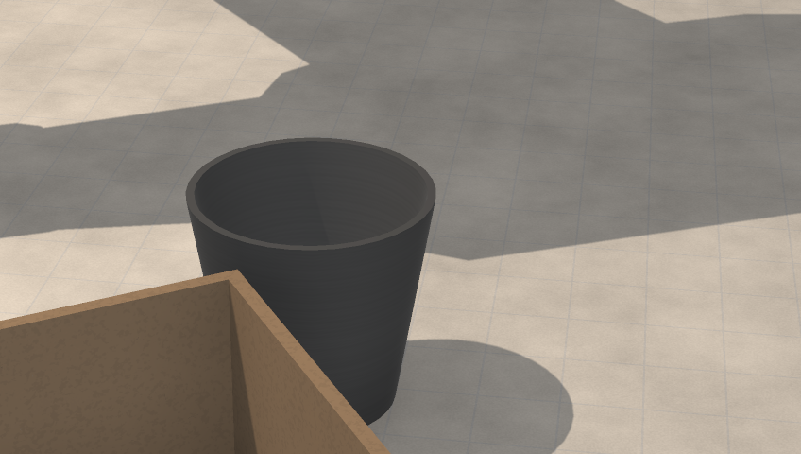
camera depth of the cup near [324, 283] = 0.607 meters
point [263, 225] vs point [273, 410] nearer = point [273, 410]
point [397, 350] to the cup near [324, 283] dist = 0.054 meters
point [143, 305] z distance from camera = 0.587 meters
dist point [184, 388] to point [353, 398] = 0.066 meters
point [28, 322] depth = 0.571 meters
